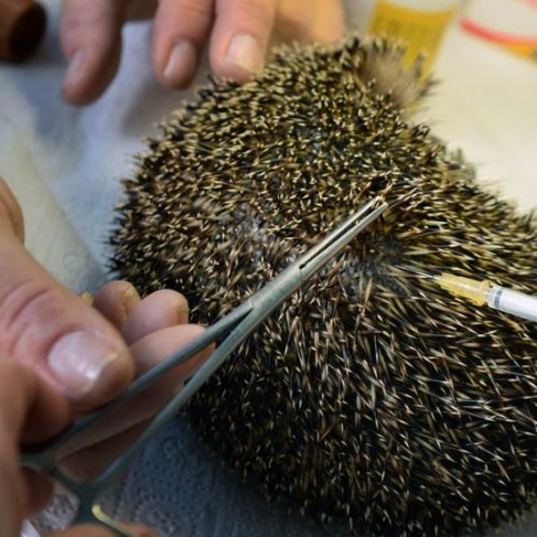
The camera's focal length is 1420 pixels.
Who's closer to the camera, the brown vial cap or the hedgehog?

the hedgehog

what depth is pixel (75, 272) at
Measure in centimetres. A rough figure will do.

50 cm

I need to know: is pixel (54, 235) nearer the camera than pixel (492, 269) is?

no

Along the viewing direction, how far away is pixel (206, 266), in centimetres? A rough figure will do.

41 cm

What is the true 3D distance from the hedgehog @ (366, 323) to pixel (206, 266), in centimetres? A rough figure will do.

5 cm

